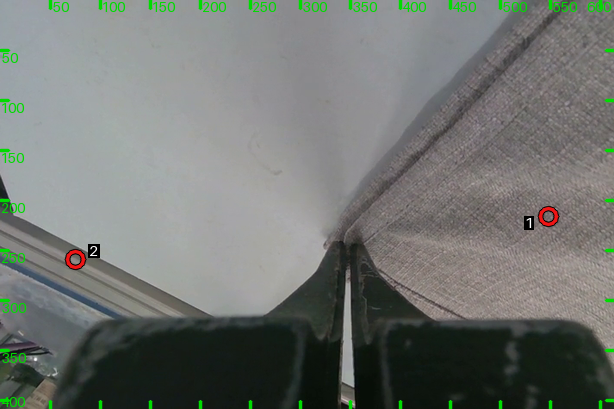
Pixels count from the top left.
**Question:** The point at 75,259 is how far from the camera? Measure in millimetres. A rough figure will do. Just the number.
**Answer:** 249

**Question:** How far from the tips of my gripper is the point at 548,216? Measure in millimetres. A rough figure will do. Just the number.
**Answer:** 73

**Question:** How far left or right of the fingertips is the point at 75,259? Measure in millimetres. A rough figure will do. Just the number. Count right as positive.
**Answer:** -188

